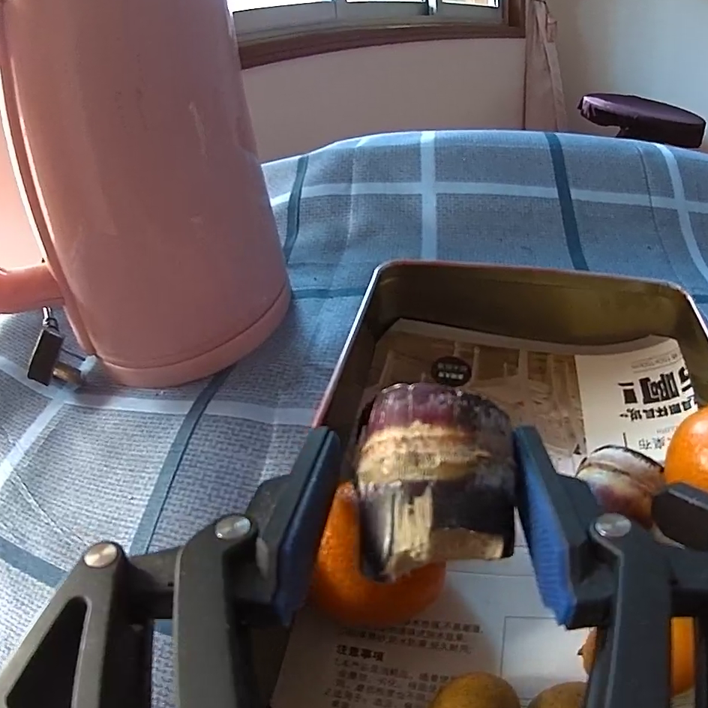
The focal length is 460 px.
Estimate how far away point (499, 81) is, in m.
1.911
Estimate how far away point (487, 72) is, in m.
1.806
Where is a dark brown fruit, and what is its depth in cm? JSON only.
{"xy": [436, 472], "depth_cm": 9.4}
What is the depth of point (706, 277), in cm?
29.2
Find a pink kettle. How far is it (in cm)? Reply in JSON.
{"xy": [106, 49], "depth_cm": 13.3}
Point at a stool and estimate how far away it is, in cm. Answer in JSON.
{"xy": [644, 120], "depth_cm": 166.1}
